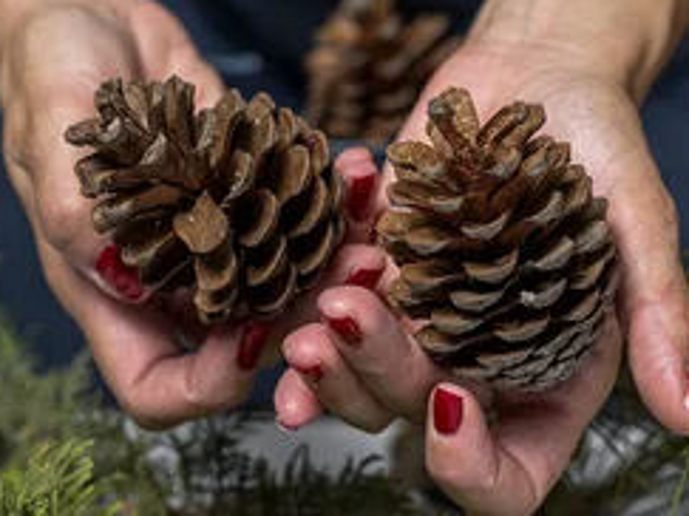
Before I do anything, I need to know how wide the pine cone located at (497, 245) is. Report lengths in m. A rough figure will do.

0.05m

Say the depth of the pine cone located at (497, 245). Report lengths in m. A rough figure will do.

0.68m

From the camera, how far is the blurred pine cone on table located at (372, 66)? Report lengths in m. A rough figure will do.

0.92m

